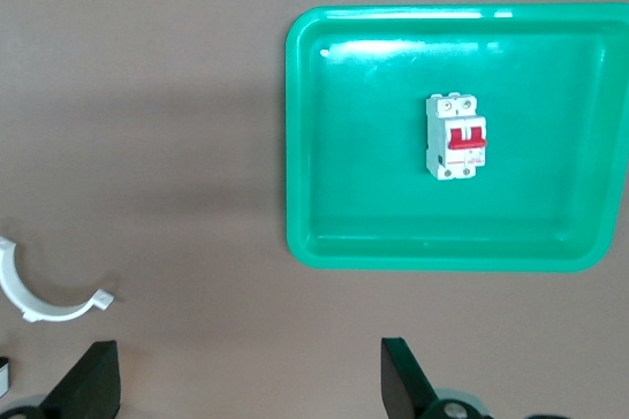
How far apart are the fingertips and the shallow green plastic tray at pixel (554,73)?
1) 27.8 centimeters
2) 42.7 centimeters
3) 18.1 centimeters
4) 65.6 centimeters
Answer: 2)
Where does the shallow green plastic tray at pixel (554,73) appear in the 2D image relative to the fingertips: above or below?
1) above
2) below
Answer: 1)
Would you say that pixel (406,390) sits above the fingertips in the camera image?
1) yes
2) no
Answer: 2)
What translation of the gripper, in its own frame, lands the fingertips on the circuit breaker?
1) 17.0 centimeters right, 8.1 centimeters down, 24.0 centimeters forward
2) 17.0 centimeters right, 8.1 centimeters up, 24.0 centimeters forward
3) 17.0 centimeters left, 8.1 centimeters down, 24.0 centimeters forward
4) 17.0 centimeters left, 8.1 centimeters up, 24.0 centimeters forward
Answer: 2)
